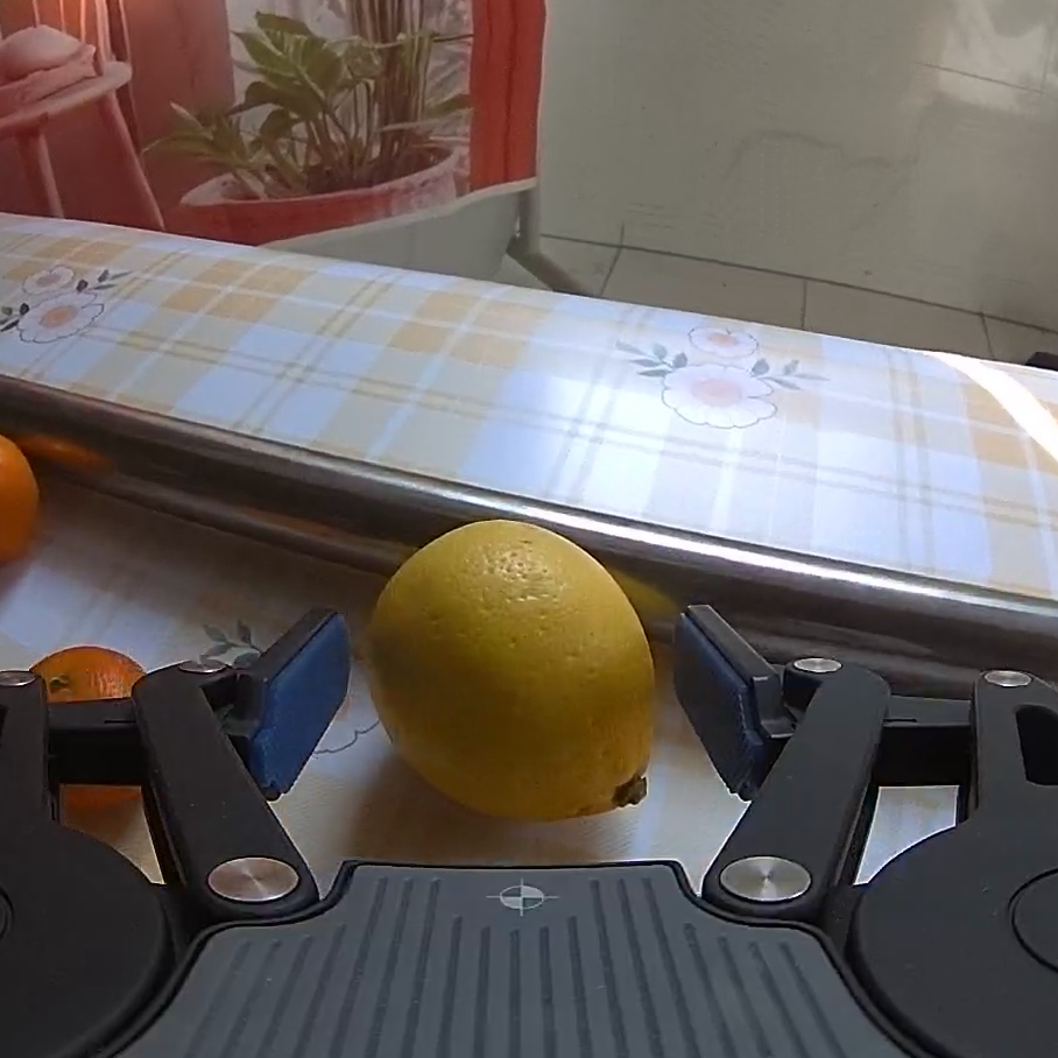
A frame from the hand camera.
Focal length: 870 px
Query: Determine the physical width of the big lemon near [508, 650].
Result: 5.4 cm.
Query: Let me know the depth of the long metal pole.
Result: 18.0 cm.
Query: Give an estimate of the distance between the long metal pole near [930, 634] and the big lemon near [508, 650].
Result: 10.2 cm.
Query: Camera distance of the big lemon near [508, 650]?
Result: 14.9 cm.
